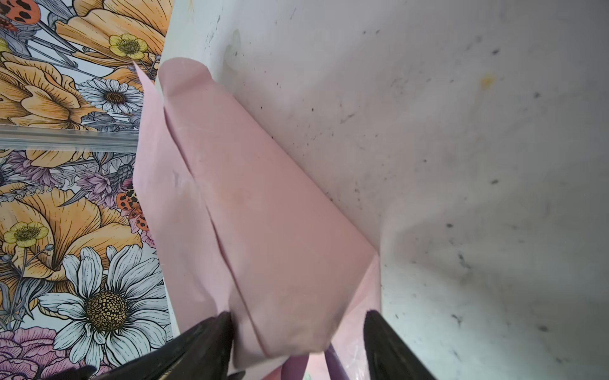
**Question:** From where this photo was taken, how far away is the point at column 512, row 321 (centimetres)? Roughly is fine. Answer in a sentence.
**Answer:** The camera is separated from the point at column 512, row 321 by 8 cm.

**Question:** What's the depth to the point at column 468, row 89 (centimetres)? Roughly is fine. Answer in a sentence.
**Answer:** The z-distance from the camera to the point at column 468, row 89 is 9 cm.

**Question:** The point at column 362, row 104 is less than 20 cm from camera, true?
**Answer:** yep

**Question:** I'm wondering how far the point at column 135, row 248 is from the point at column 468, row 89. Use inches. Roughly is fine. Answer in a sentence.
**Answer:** Going straight from the point at column 468, row 89 to the point at column 135, row 248 covers 32 in.

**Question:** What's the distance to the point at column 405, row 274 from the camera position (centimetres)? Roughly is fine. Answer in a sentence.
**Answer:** Along the camera's viewing axis, the point at column 405, row 274 is 11 cm out.

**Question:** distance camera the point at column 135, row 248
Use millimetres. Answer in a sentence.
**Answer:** The point at column 135, row 248 sits 638 mm from the camera.

